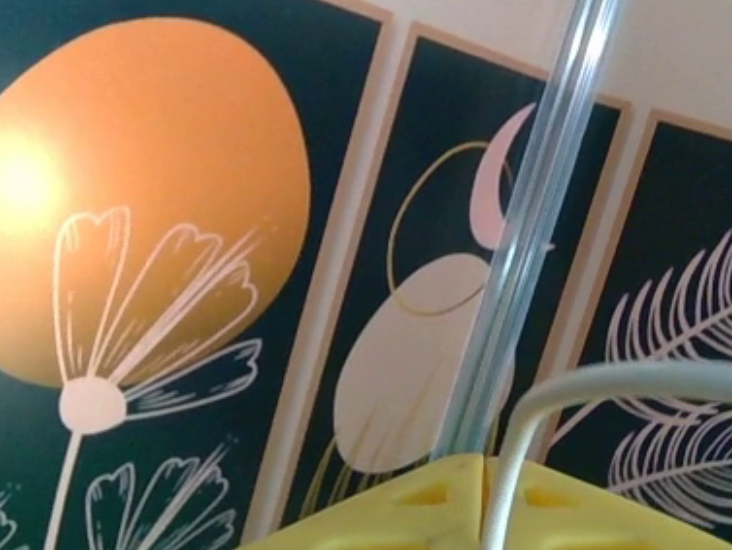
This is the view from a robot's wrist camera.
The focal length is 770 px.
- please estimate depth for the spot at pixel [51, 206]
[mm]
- Close to 489 mm.
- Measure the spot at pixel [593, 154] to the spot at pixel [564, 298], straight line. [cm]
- Around 15.9 cm.
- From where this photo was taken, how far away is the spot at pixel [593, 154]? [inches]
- I'd say 31.2 in.
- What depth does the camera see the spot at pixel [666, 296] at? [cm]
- Maybe 74.0 cm.
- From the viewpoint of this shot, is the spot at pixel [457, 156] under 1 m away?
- yes
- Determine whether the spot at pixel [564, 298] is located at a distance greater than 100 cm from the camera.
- no
